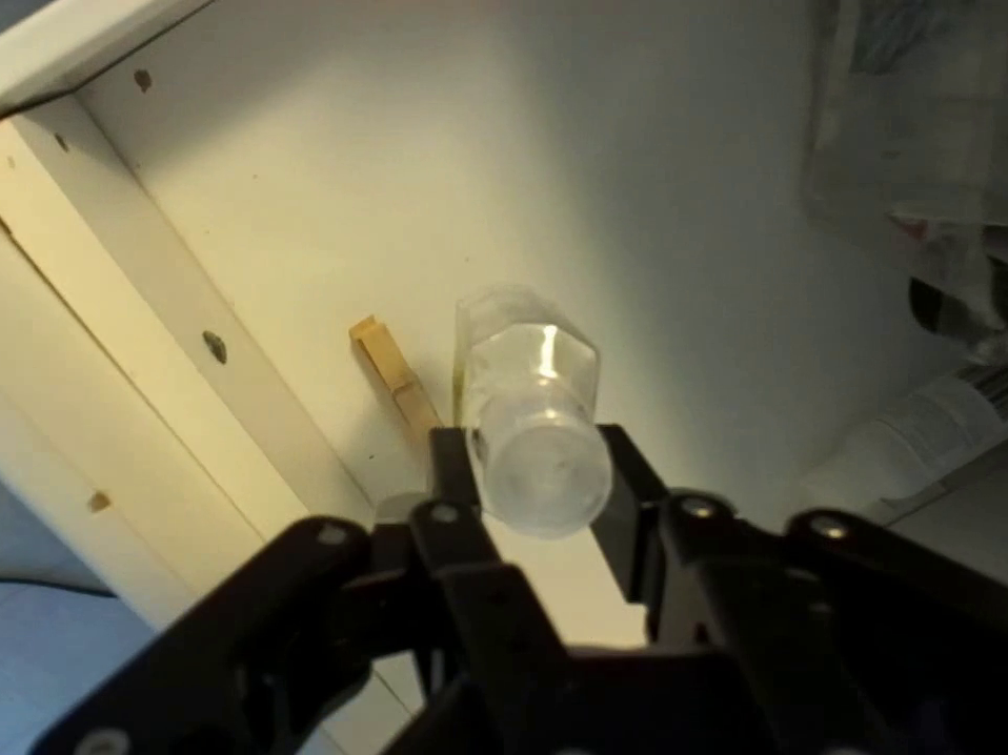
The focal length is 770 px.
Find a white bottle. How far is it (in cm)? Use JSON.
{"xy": [987, 401], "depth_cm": 31.3}
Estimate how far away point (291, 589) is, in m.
0.106
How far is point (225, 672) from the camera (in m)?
0.091
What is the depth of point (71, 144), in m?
0.198
